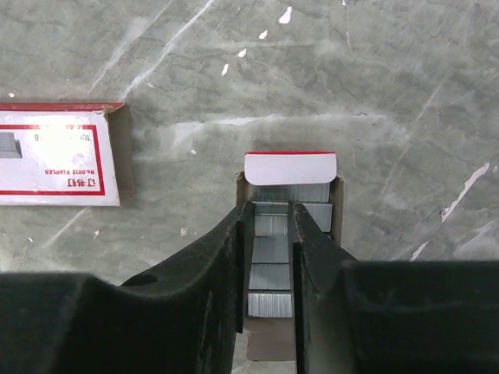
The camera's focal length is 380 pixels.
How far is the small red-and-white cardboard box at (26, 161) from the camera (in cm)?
14.3
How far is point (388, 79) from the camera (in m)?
0.147
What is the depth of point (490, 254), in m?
0.166
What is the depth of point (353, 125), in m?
0.151
